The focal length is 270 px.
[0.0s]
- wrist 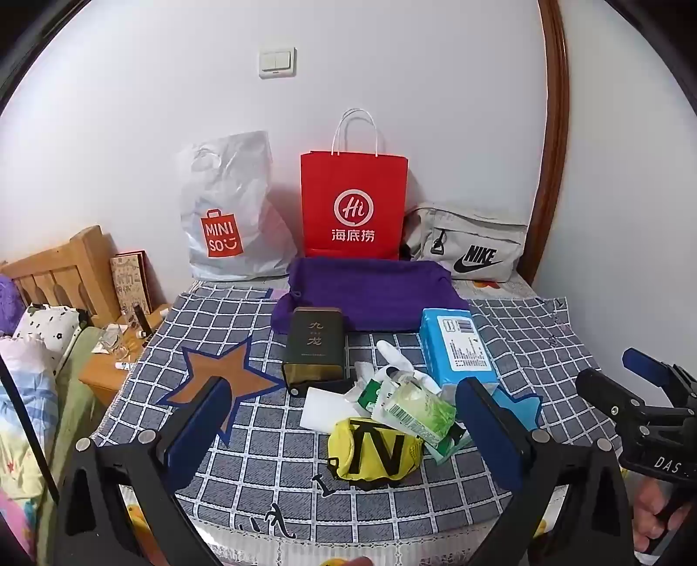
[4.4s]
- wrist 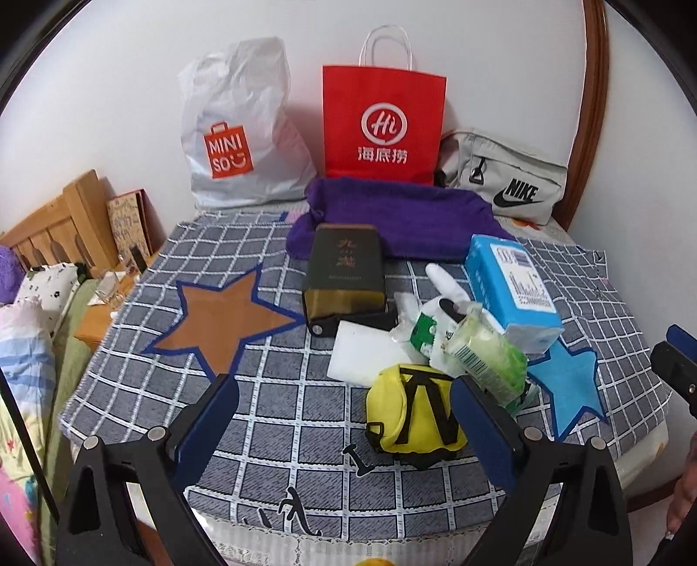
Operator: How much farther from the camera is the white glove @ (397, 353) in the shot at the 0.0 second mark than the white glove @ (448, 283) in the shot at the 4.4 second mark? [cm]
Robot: 8.9 cm
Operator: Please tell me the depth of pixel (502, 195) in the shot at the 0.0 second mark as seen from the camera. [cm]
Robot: 65.6 cm
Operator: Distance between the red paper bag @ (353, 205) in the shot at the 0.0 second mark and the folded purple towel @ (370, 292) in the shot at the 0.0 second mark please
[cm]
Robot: 19.2 cm
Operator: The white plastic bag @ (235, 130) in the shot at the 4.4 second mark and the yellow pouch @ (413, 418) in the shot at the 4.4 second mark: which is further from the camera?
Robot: the white plastic bag
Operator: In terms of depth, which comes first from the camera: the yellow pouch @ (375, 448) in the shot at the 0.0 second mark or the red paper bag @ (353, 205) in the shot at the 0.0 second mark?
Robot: the yellow pouch
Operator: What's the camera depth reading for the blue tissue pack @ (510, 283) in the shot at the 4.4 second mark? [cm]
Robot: 26.6 cm
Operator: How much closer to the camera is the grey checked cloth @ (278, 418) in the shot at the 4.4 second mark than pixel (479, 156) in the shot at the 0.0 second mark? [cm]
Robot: 37.6 cm
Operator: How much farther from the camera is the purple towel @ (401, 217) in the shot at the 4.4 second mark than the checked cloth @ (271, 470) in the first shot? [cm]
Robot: 19.6 cm
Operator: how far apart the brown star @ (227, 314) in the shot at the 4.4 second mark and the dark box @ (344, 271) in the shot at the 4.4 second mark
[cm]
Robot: 15.0 cm
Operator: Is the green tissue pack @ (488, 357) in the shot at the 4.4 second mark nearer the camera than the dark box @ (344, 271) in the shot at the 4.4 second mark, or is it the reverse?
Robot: the green tissue pack
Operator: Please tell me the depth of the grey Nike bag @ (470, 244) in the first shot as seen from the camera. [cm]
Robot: 58.7 cm
